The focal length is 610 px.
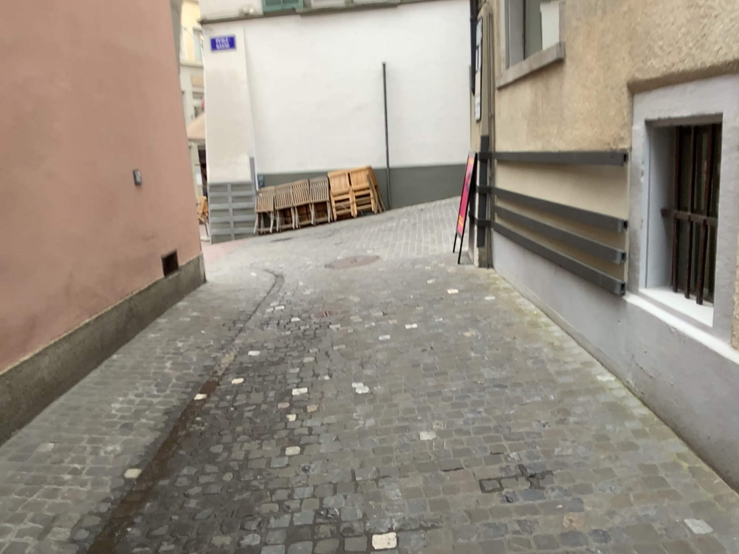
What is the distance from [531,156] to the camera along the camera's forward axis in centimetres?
492

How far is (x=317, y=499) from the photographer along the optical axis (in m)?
2.75

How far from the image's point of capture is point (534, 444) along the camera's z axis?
3066mm

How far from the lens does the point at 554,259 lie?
4508mm

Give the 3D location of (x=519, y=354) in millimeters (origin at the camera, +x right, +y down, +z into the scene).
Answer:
(1088, 541, 4254)

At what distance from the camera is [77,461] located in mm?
3236

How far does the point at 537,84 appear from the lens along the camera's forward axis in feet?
15.7

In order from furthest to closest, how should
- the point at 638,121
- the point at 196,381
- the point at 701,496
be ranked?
1. the point at 196,381
2. the point at 638,121
3. the point at 701,496

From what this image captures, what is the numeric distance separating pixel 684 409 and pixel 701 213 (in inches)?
40.4

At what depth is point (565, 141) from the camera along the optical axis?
417 cm

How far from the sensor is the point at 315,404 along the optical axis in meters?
3.79

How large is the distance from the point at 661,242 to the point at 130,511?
295 cm

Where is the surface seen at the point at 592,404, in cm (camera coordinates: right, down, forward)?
(126, 70, 338)

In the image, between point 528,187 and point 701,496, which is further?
point 528,187

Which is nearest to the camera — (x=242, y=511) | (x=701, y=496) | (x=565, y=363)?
(x=701, y=496)

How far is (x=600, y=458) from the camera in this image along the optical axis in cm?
284

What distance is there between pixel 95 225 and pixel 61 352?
105 cm

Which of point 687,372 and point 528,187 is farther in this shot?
point 528,187

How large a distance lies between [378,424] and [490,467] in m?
0.76

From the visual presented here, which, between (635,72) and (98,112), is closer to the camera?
(635,72)

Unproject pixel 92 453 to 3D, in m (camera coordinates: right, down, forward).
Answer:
(-1.49, 0.96, 3.35)

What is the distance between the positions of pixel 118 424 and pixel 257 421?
88 centimetres

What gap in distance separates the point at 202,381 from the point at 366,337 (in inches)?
50.6
